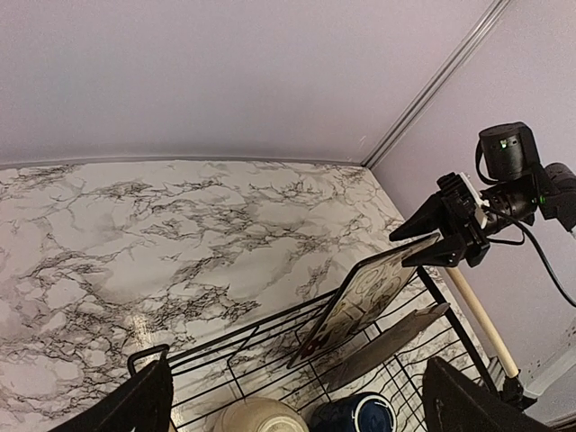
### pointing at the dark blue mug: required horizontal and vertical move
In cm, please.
right 8.1; down 24.5

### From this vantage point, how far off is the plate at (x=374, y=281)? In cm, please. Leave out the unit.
33.5

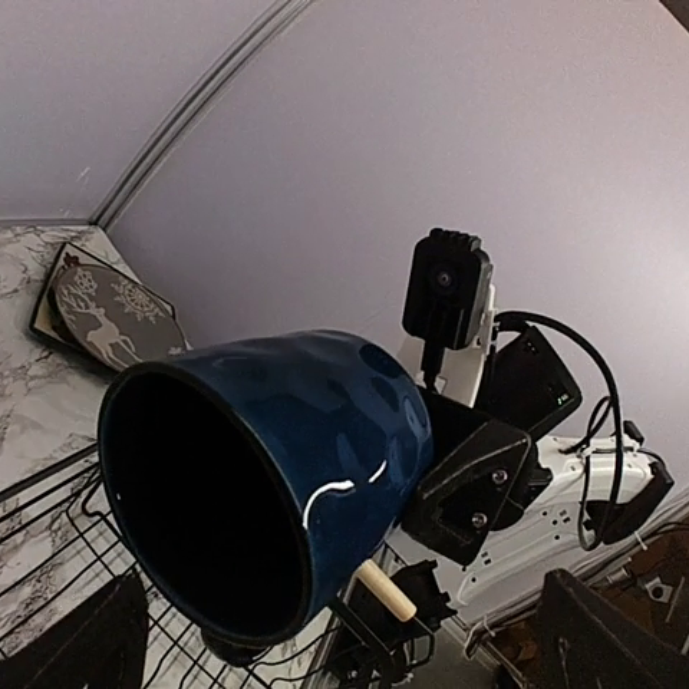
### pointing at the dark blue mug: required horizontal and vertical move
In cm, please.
left 1.7; up 2.3

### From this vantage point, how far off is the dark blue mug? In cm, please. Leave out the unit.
10.3

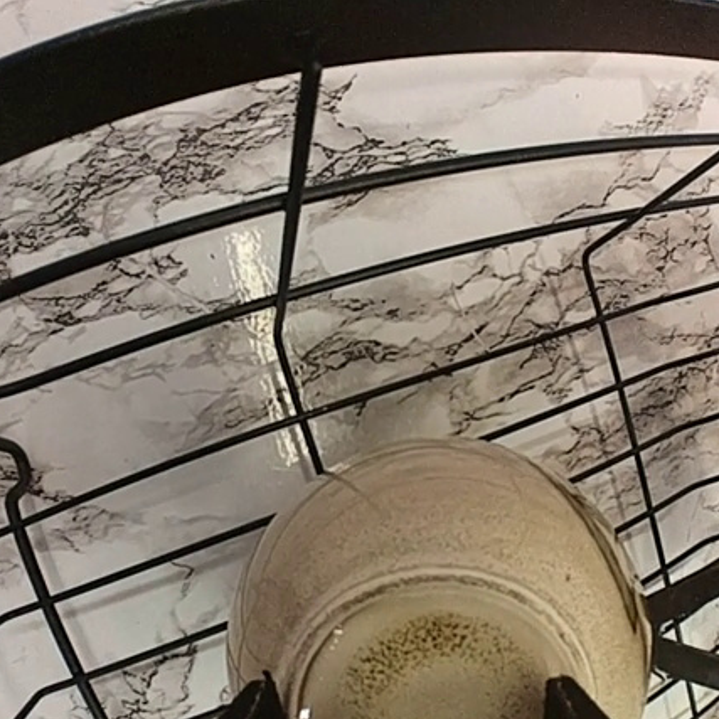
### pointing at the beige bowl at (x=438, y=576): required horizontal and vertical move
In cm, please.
right 0.5; up 1.9

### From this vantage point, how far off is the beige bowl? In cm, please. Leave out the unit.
9.9

